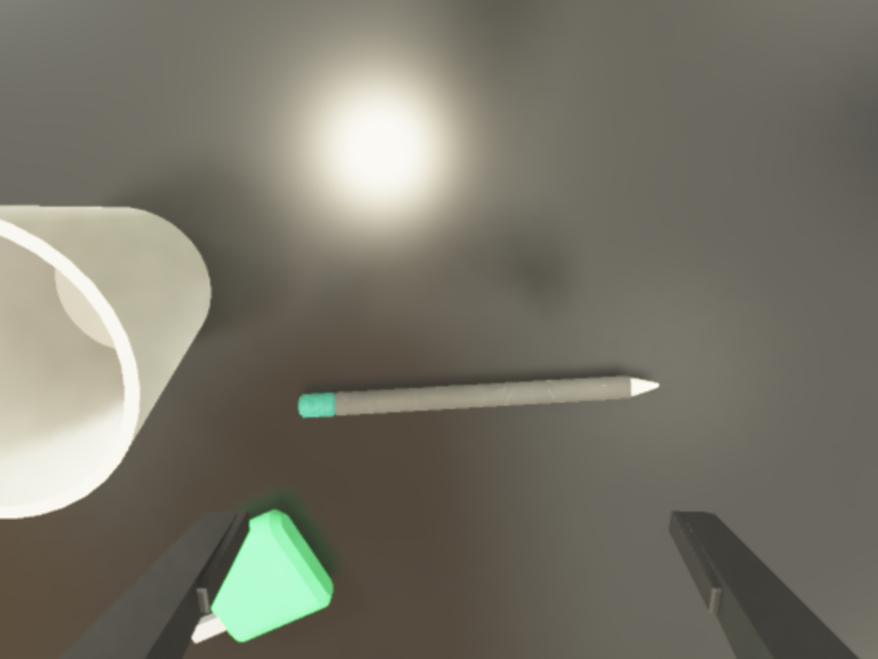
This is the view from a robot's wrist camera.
L/R of the plug seen at (268, 582) w.r.t. gripper: Left.
the cup seen at (60, 348) offset from the jaw tips along pointing direction: 2.6 inches.
hand-cam up/down offset from the tool axis to the plug seen at (268, 582): 3.0 inches down.
